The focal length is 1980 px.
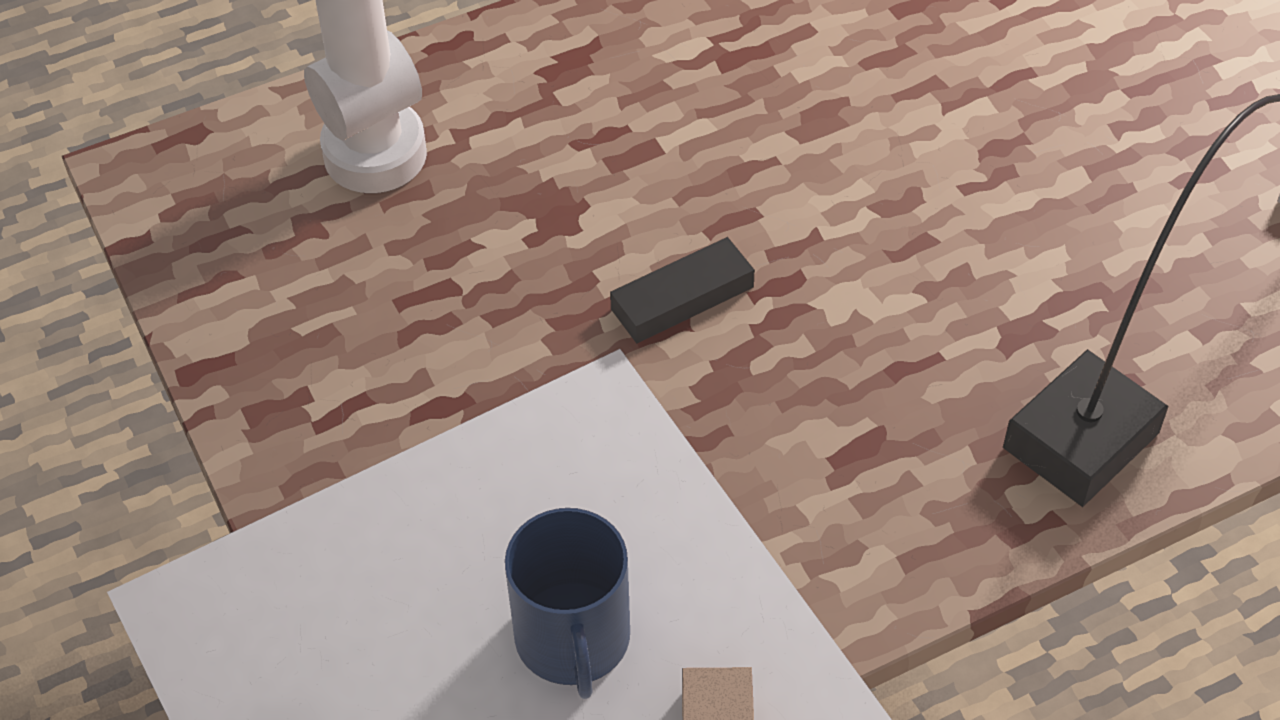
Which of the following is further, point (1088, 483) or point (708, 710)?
point (1088, 483)

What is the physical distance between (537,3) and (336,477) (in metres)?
0.58

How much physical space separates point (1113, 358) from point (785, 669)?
13.67 inches

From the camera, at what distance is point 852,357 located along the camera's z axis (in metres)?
1.70

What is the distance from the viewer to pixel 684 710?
4.772 feet

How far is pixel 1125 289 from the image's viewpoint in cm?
173.9

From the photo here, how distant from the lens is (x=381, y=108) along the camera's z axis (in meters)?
1.75

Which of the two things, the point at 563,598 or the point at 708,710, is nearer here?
the point at 708,710

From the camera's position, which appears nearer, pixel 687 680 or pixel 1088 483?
pixel 687 680

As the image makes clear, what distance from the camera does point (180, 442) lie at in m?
2.58

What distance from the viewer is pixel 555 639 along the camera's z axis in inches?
57.41

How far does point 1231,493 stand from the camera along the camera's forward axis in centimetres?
161.0

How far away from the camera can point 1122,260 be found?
1759 mm

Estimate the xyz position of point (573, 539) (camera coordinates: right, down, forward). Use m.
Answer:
(-0.051, 0.137, 1.510)

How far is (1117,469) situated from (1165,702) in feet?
2.69

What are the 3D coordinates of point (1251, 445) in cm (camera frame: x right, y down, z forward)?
(50.5, 7.1, 163.8)

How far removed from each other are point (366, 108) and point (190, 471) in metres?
0.95

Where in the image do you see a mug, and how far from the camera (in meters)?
(569,578), 1.557 meters
